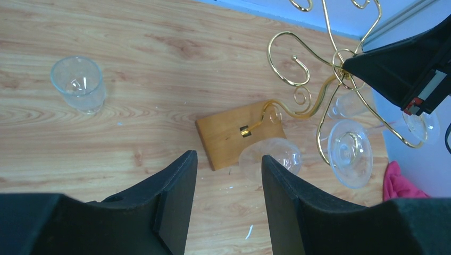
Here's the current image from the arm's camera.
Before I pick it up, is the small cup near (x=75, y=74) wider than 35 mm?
Yep.
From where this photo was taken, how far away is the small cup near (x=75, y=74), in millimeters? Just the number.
375
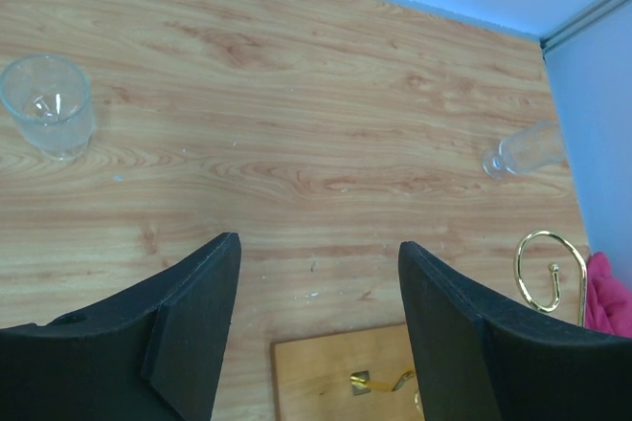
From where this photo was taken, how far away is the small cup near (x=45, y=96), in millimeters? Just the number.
411
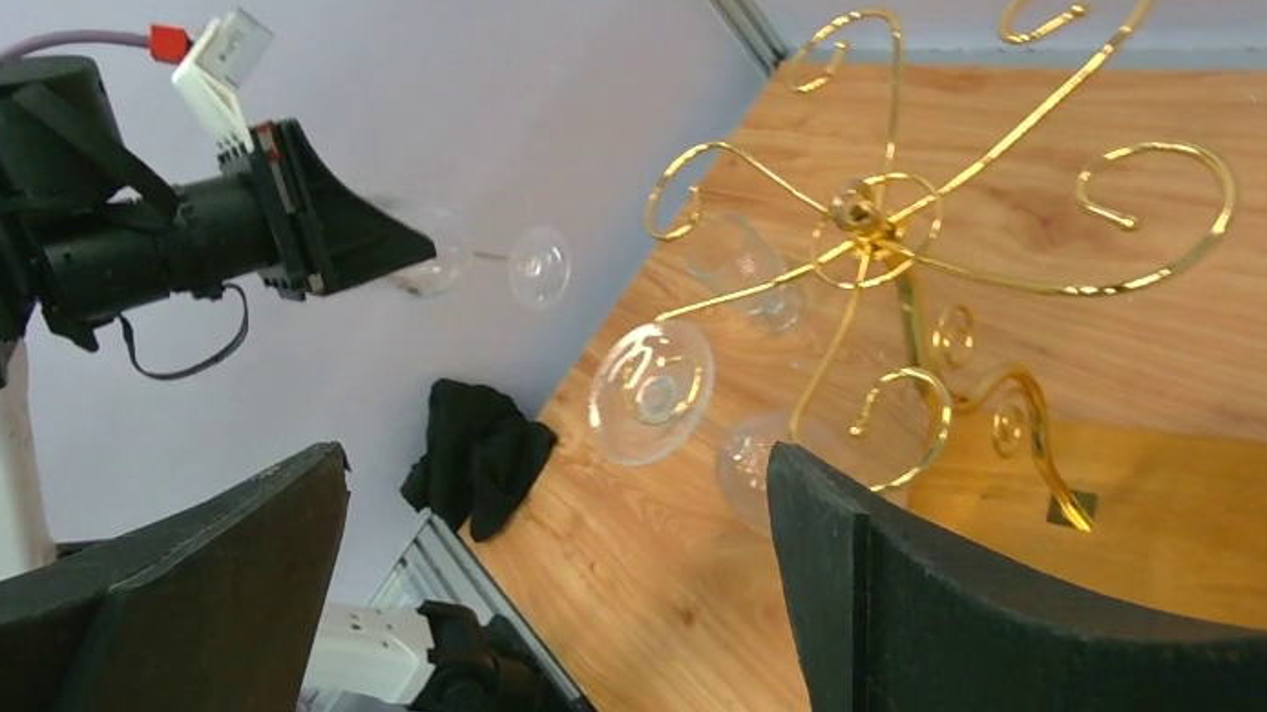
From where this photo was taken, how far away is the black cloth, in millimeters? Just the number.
886
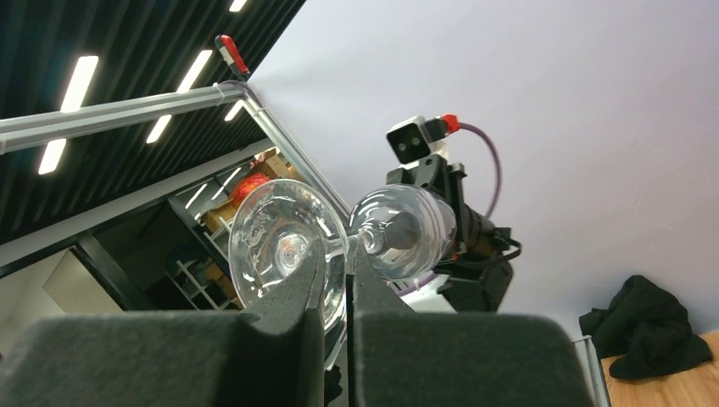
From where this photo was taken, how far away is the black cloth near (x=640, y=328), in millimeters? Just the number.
639
